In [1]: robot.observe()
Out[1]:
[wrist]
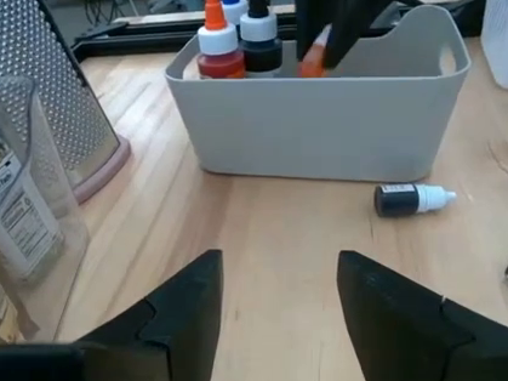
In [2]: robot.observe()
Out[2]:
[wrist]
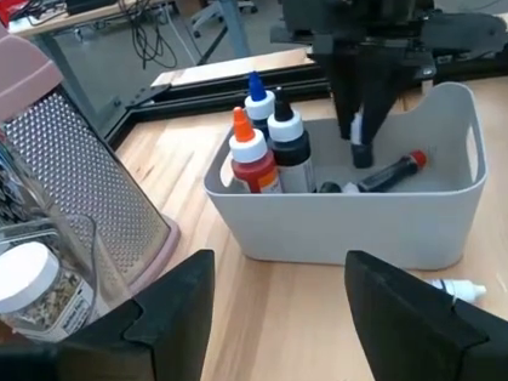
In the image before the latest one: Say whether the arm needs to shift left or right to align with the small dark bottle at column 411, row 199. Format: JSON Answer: {"answer": "right"}
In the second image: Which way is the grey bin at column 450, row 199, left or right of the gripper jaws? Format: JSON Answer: {"answer": "right"}
